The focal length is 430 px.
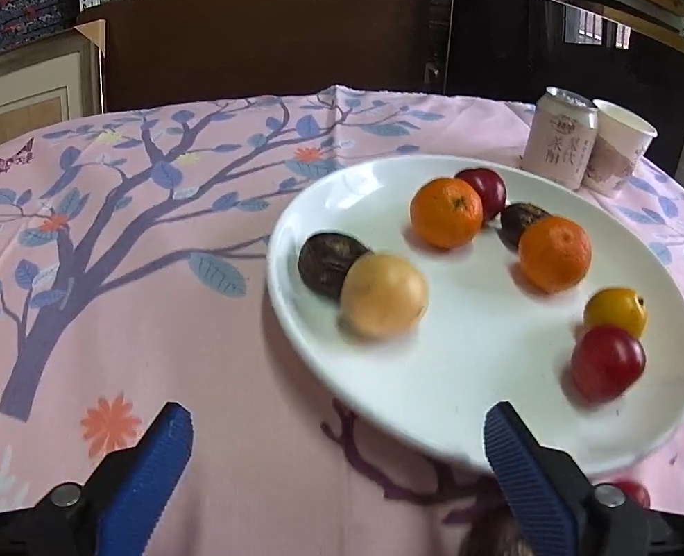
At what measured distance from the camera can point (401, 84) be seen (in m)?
1.036

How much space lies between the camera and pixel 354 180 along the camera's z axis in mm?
286

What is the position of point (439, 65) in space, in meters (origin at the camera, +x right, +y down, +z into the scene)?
(0.259, -0.566, 1.017)

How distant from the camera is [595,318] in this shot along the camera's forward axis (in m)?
0.200

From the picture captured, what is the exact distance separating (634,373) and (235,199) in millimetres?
281

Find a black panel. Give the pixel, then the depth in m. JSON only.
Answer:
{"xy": [566, 41], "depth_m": 0.908}

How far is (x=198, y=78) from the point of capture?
3.081ft

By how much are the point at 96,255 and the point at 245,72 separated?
0.864 meters

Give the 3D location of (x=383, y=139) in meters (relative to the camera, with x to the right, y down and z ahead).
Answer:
(0.042, -0.138, 0.409)

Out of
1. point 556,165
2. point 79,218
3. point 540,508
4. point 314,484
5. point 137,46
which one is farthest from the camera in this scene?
point 137,46

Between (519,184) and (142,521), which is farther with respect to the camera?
(519,184)

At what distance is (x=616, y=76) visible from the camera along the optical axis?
972 millimetres

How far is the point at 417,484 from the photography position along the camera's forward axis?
15.8cm

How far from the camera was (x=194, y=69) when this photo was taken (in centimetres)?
92.5

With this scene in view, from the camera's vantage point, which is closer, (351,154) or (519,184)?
(519,184)

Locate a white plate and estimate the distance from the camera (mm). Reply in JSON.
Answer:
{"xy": [399, 389], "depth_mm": 186}

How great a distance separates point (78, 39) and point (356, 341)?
3.520 ft

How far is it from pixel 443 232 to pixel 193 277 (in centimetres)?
15.1

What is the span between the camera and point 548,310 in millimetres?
234
